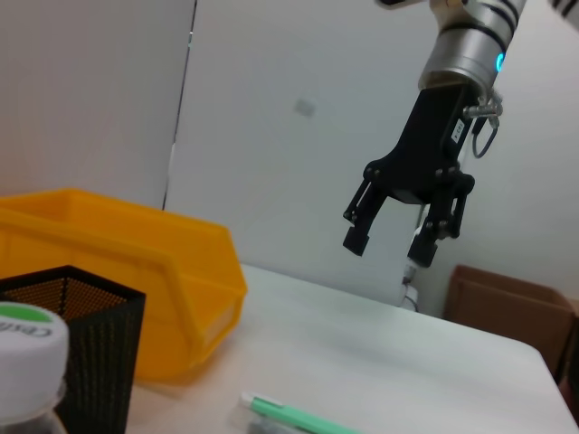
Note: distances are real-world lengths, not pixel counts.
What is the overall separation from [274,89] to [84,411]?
61.5 centimetres

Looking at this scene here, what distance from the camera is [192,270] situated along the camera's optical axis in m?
0.579

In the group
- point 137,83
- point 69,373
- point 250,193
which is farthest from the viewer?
point 250,193

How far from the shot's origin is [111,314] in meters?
0.339

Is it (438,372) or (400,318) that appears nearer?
(438,372)

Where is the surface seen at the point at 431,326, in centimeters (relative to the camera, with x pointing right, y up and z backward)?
(20.8, -15.1, -77.7)

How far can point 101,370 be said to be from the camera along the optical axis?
0.344 m

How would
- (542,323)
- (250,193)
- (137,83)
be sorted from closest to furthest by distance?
(137,83) < (250,193) < (542,323)

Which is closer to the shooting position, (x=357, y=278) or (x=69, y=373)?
(x=69, y=373)

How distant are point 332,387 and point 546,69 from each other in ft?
8.139

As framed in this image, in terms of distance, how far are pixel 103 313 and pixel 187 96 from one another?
617 millimetres

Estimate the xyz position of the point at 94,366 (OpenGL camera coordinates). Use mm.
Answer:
(-114, -89, -337)

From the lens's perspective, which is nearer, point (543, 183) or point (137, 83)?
point (137, 83)

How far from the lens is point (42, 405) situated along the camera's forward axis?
13.9 centimetres

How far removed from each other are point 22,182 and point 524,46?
2.528m

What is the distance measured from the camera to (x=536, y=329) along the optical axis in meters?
2.503

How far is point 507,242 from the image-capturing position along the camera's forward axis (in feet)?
9.008

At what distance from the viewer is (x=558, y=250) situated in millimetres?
2702

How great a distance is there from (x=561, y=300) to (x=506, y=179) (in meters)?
0.627

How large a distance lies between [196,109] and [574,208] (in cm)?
233.1

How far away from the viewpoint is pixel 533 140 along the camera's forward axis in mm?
2627

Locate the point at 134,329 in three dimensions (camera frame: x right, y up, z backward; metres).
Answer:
(-0.098, -0.072, -0.363)

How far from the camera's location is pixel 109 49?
673mm
